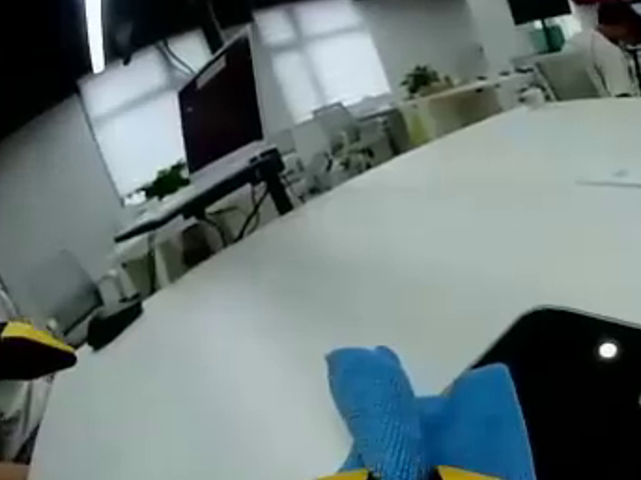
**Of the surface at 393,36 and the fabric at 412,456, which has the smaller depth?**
the fabric at 412,456

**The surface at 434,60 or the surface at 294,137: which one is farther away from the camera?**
the surface at 434,60

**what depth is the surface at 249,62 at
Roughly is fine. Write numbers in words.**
two feet

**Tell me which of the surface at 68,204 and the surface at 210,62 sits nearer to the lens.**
the surface at 210,62

